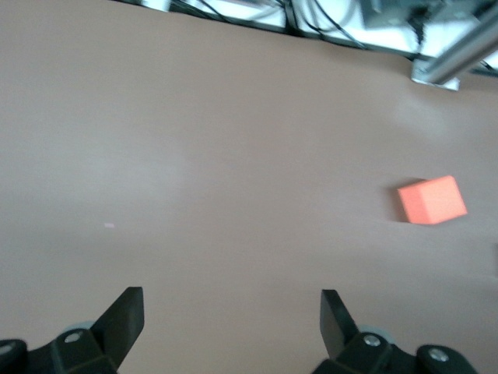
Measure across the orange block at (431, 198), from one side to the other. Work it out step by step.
True span ≈ 7.0 cm
Opposite edges: (425, 180), (439, 223)
Span in pixels = sqrt((439 - 425)^2 + (223 - 180)^2) = 45 px
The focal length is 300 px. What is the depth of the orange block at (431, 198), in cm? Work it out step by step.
Depth = focal length * true span / span in pixels = 300 * 7.0 / 45 = 46.7 cm
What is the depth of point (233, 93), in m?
0.535
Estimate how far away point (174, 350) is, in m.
0.503
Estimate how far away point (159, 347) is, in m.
0.503
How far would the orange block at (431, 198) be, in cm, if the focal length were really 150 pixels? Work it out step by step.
Depth = focal length * true span / span in pixels = 150 * 7.0 / 45 = 23.3 cm
